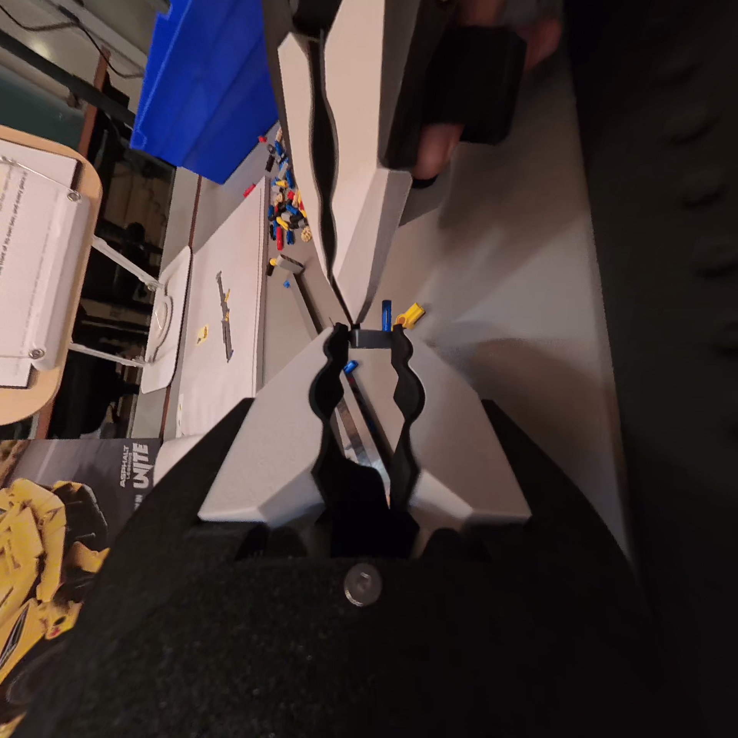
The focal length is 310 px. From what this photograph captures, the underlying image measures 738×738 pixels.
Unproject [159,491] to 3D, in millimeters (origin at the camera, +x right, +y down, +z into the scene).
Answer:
(-46, 27, 68)

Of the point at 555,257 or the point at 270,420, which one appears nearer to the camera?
the point at 270,420

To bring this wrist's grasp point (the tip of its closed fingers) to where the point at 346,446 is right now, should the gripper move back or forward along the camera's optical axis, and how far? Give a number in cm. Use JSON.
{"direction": "forward", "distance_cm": 3.1}

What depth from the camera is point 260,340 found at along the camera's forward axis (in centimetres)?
28.3

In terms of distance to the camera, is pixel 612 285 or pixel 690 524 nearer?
pixel 690 524

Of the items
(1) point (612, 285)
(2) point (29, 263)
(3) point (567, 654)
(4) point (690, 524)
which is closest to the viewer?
(3) point (567, 654)

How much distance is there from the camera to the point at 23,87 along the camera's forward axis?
293.3cm

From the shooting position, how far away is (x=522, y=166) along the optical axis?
0.145 m

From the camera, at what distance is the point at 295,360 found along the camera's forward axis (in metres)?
0.115

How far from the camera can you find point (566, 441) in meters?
0.116

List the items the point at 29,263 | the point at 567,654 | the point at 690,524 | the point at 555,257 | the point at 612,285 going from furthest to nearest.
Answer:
the point at 29,263 → the point at 555,257 → the point at 612,285 → the point at 690,524 → the point at 567,654

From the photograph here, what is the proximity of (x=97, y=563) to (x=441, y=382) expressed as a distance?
44.6cm

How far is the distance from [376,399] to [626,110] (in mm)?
155

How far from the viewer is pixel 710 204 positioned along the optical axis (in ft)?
0.281

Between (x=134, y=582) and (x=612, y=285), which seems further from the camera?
(x=612, y=285)

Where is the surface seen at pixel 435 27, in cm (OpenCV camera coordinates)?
(1.6, -8.1, 7.4)

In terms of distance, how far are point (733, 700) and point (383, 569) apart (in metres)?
0.093

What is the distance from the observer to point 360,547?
0.141 m

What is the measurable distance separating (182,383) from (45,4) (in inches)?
214.34

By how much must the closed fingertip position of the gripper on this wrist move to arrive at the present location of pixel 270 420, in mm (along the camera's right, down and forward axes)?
(-28, 29, -65)

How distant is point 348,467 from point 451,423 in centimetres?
8.9

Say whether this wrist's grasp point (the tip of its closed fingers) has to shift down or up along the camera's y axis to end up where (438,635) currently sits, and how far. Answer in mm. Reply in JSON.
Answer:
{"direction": "down", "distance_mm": 53}

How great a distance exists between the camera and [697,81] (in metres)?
0.092

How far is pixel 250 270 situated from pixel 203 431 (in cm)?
17.7

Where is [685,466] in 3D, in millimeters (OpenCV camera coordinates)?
(84, 26, 82)

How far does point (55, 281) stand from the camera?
13.48 inches

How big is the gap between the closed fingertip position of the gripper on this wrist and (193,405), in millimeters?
296
